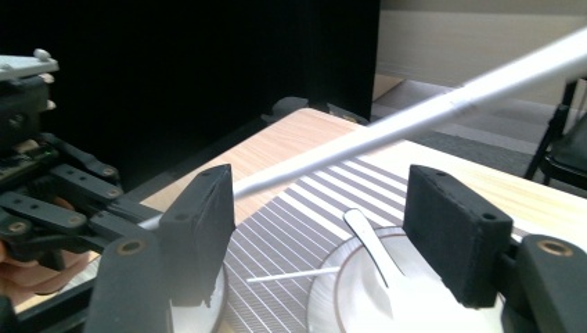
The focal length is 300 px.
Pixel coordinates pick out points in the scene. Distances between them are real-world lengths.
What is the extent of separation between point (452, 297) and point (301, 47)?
59.83 inches

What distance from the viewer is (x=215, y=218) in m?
0.07

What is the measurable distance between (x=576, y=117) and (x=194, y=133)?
5.276 ft

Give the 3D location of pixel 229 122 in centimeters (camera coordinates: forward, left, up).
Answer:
(158.1, 33.4, 22.4)

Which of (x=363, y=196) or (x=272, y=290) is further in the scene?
(x=363, y=196)

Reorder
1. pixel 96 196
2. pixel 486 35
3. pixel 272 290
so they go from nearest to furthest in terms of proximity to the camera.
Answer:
1. pixel 96 196
2. pixel 272 290
3. pixel 486 35

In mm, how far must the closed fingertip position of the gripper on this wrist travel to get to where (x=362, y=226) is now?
160

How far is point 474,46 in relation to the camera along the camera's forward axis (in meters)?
1.30

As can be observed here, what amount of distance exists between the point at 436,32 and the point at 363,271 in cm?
146.3

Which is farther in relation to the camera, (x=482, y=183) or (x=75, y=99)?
(x=75, y=99)

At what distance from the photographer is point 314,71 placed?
1.62 meters

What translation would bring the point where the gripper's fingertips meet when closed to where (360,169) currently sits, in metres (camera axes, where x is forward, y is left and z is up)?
(0.336, -0.092, 0.000)

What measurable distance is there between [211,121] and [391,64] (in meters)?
1.02

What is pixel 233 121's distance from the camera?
159.8 centimetres

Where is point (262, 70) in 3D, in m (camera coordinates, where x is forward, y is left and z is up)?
(1.597, 0.162, 0.506)

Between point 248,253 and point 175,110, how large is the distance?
1137 millimetres

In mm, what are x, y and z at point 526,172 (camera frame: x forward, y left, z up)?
(831, -652, -20)

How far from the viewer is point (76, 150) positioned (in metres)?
0.19

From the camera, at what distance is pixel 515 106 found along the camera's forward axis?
65.98 inches

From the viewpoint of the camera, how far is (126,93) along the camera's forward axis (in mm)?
1166

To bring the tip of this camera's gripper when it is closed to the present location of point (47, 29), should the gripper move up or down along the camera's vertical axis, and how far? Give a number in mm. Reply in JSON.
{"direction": "up", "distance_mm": 427}

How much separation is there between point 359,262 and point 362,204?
142 millimetres

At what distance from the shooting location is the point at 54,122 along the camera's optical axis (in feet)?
3.40

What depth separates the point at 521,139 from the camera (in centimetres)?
145.0

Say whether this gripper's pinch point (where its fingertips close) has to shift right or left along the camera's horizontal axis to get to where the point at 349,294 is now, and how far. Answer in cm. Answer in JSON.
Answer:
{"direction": "right", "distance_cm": 3.9}

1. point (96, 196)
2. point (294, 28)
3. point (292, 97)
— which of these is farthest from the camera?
point (292, 97)
